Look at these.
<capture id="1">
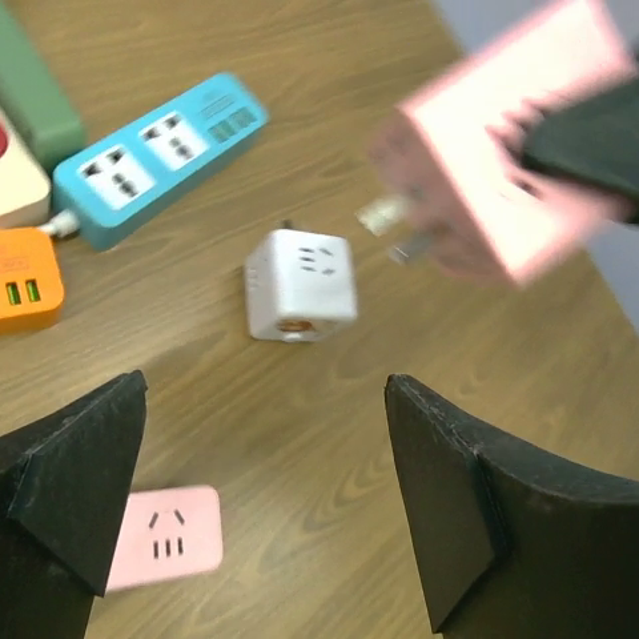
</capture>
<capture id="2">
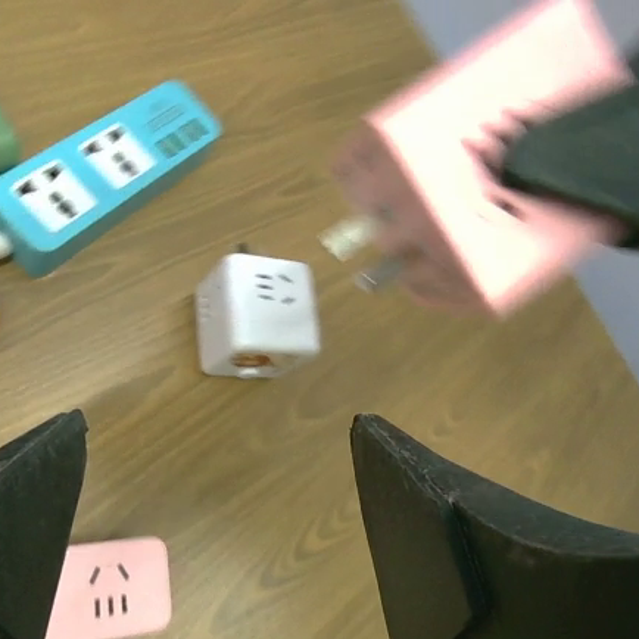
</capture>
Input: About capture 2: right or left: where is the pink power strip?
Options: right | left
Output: left
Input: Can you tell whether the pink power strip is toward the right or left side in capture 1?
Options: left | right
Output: left
